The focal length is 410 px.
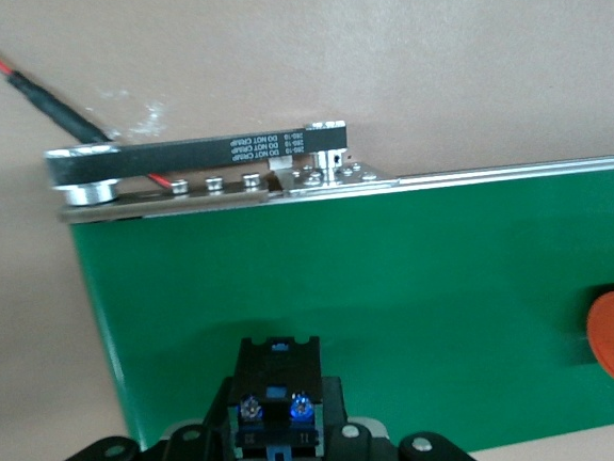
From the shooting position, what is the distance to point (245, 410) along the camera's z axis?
12.6 cm

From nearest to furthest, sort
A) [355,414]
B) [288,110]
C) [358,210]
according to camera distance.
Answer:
1. [358,210]
2. [355,414]
3. [288,110]

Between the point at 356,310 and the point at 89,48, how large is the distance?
0.178 metres

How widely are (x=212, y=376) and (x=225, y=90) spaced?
142 mm

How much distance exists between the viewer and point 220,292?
0.174 meters

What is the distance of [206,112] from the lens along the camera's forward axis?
0.217 metres

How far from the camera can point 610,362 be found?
7.54 inches

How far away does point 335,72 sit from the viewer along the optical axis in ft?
0.726

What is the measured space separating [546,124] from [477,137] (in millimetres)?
45

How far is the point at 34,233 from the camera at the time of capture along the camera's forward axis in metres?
0.221

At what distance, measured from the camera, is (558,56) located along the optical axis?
0.781ft

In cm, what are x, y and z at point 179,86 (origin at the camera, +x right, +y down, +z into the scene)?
(-6.5, -7.3, 21.2)

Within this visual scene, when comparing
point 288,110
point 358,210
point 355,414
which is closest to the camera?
point 358,210

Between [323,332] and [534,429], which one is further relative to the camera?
[534,429]

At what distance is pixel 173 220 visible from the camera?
0.533 feet

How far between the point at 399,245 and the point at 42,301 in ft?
0.658

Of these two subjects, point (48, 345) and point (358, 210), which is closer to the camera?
point (358, 210)

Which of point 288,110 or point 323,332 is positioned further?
point 288,110

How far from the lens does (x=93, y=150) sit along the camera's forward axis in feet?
0.510

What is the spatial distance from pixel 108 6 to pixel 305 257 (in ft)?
0.495

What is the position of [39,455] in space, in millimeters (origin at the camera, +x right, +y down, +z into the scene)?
(-172, 145, 260)

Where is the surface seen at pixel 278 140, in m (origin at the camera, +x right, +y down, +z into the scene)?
(-0.012, -0.039, 0.182)

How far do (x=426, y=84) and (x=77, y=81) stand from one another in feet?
0.595
